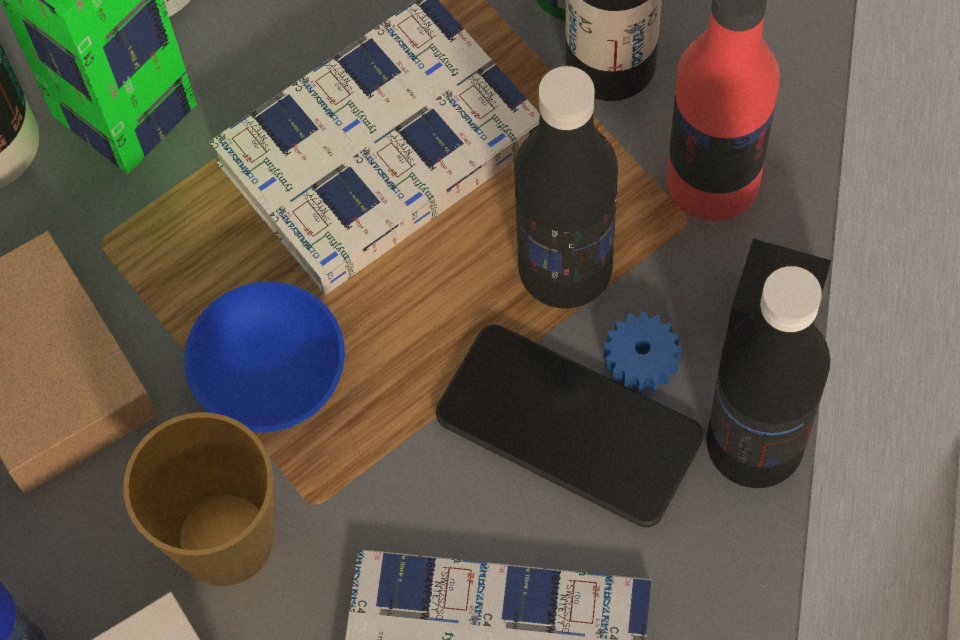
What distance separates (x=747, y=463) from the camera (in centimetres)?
130.3

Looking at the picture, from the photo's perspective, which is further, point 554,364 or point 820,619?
point 820,619

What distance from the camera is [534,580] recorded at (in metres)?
1.310

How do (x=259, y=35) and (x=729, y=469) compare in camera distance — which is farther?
(x=259, y=35)

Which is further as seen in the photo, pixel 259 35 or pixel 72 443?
pixel 259 35

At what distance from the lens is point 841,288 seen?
2394mm

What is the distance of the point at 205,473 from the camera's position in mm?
1317

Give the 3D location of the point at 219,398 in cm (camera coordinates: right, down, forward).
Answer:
(-16.1, 4.9, 136.4)

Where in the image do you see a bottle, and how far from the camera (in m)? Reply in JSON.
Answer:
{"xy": [565, 196], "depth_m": 1.252}

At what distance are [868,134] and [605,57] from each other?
1130 mm

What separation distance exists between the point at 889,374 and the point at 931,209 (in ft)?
0.665

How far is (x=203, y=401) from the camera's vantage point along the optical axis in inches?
52.92

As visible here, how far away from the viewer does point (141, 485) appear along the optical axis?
4.145 ft

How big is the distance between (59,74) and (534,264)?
0.315m

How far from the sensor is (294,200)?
139.5 cm

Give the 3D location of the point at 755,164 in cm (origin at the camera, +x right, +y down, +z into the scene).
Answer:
(16.9, -9.5, 135.5)

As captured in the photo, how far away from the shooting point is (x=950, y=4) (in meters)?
2.525

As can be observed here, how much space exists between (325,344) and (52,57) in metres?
0.241

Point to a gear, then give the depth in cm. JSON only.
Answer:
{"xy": [647, 341], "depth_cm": 136.2}
